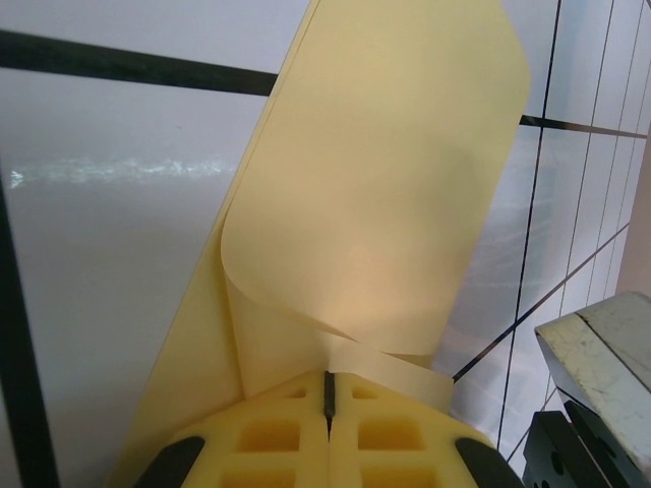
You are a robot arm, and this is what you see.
what's the real distance the sheet seen at (376,183) to the grey block seen at (600,356)
No need to be exact. Don't use digits.
Fifty-eight millimetres

what's the real distance pixel (277,285) to pixel (319,33)
No need to be exact. Don't use digits.
Fifty millimetres

what's the real distance pixel (289,304) to pixel (342,80)
No need to be exact. Don't use digits.
Forty-eight millimetres

what's the real distance pixel (458,374) to pixel (298,321)
No need to be exact. Don't use digits.
One hundred two millimetres

